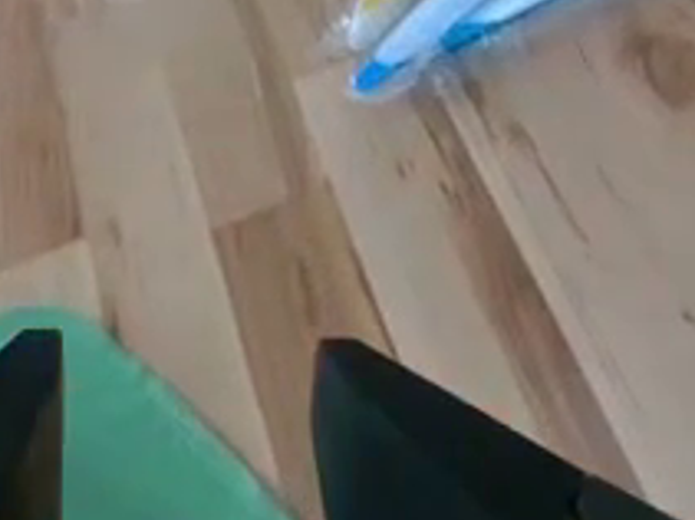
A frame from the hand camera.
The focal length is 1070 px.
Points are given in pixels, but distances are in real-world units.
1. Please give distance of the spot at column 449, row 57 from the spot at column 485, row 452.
30.9 cm
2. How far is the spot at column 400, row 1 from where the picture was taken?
39.9 cm
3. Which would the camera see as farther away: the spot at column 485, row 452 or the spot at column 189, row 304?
the spot at column 189, row 304
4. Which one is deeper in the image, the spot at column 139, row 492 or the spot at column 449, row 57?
the spot at column 449, row 57
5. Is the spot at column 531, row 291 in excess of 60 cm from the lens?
no
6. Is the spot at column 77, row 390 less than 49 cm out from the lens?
yes
